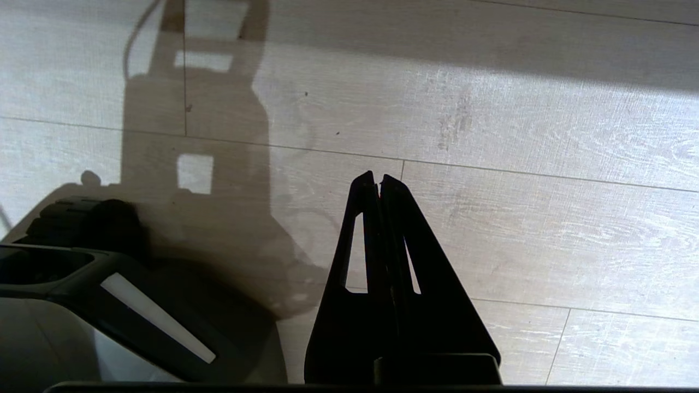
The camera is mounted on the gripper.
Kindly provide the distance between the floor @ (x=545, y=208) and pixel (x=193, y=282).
19.3 inches
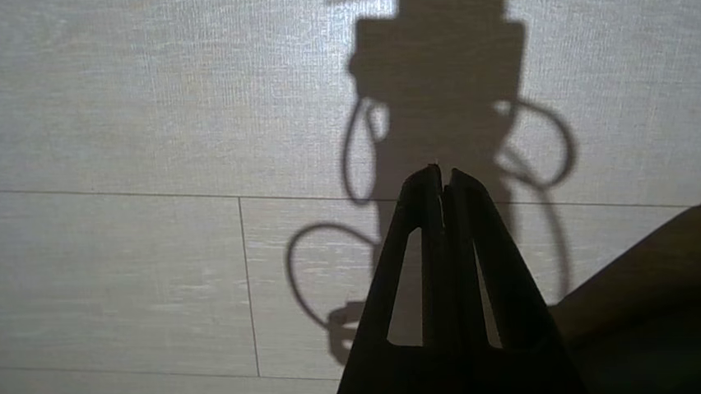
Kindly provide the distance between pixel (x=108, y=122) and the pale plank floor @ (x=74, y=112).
1.1 inches
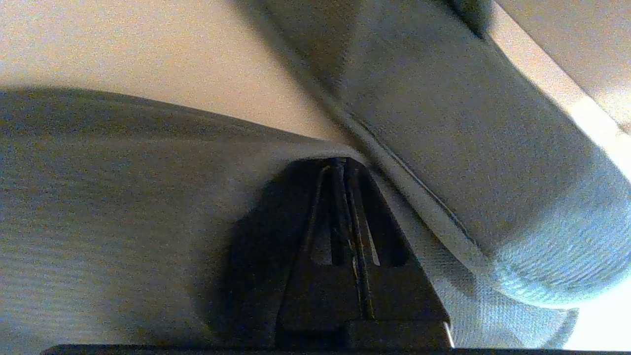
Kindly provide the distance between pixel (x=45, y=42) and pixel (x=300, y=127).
4.7 inches
